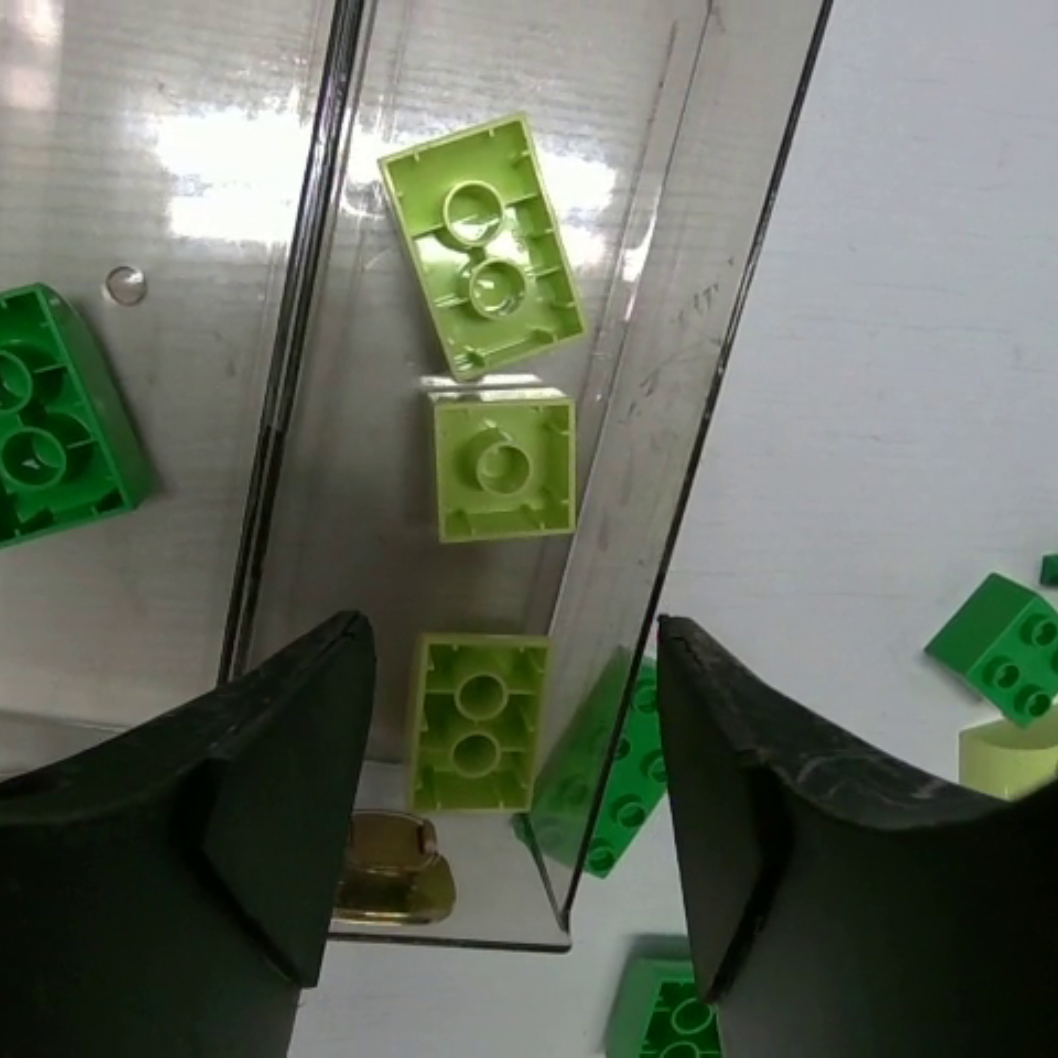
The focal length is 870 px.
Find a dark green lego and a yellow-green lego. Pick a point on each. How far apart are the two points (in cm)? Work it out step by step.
Dark green lego: pixel (1008, 640), depth ≈ 24.5 cm
Yellow-green lego: pixel (1008, 759), depth ≈ 26.5 cm
Difference across the image ≈ 4.1 cm
Depth difference = 26.5 − 24.5 = 2.0 cm
Total distance = √(difference across the image² + depth difference²) = √(4.1² + 2.0²) = 4.6 cm
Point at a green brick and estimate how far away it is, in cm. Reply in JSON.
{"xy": [3, 373], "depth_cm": 17.5}
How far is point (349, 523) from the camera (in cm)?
21.7
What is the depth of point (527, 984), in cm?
27.0
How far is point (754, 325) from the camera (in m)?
0.224
